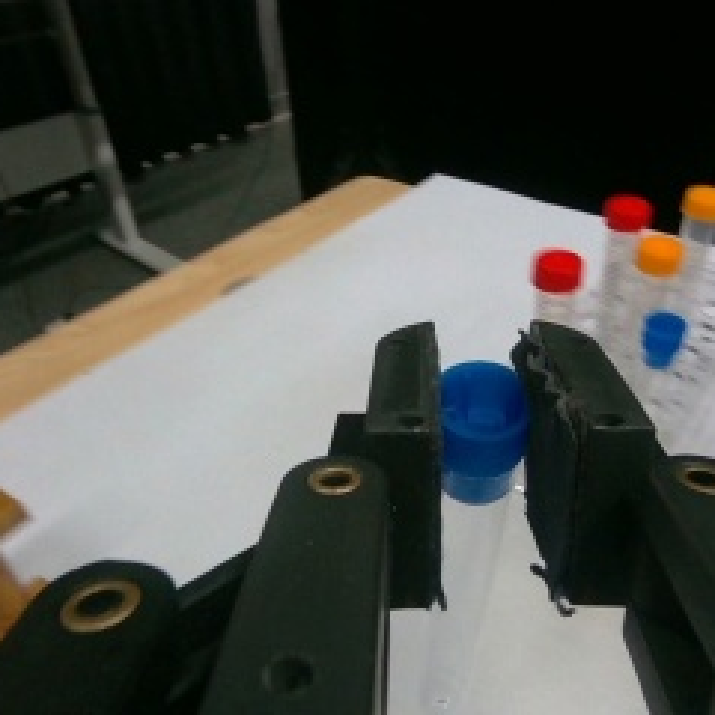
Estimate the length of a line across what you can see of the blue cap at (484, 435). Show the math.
Actual size: about 2.1 cm
Edge pixels: (484, 361), (484, 501)
Size in pixels = 501 - 361 = 140 px
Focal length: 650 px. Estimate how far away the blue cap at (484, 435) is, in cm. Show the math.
Depth = focal length * actual size / size in pixels = 650 * 2.1 / 140 = 9.8 cm
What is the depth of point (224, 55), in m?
2.298
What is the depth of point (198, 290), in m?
0.529
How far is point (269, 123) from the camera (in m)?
2.643
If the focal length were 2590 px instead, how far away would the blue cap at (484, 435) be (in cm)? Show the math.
Depth = focal length * actual size / size in pixels = 2590 * 2.1 / 140 = 38.9 cm
